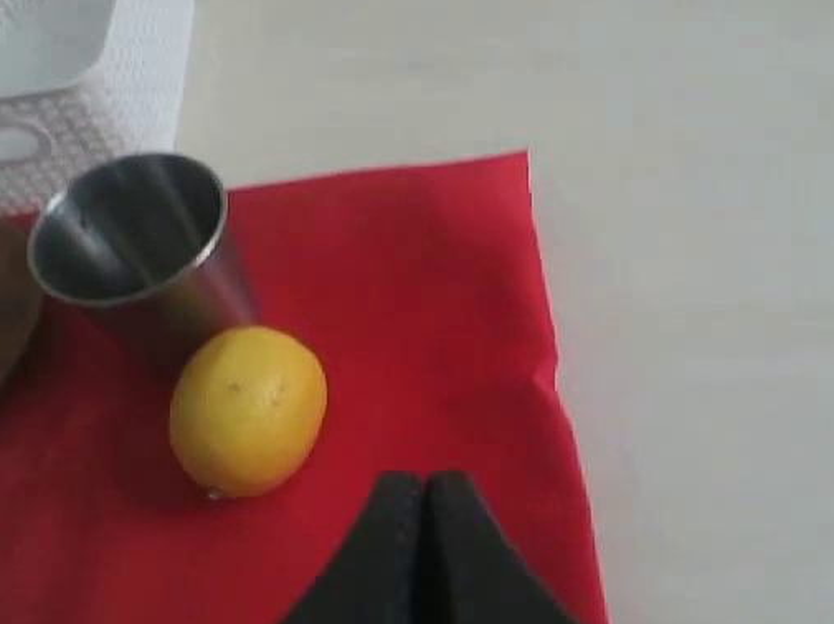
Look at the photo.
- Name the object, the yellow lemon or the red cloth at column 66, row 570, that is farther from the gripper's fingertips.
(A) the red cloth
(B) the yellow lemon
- (A) the red cloth
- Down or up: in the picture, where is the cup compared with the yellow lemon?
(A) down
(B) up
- (B) up
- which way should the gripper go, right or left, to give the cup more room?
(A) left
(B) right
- (B) right
